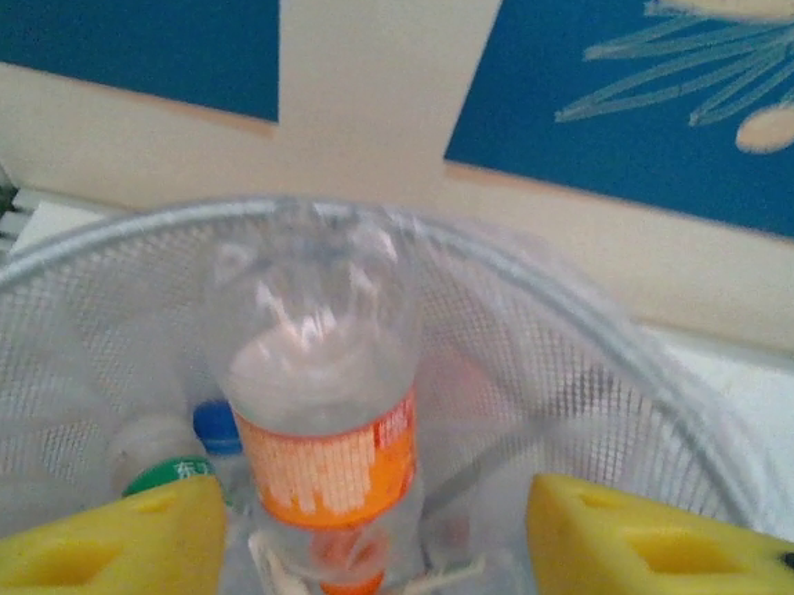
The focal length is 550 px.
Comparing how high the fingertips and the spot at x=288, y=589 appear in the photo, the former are higher.
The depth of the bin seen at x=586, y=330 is 17.5 centimeters.
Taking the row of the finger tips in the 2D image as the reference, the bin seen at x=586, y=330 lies above it.
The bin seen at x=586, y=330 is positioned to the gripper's right.
